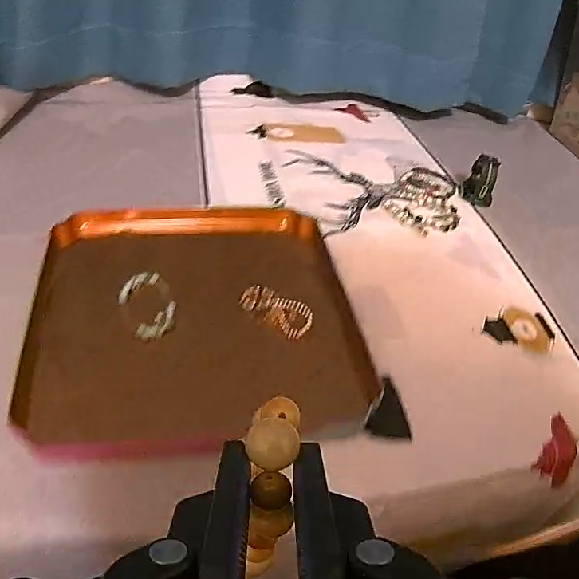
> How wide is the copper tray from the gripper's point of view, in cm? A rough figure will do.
About 26 cm.
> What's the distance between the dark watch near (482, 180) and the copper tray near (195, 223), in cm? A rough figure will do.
Around 34 cm.
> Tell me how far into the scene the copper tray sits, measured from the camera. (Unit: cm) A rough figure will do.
That's 47 cm.
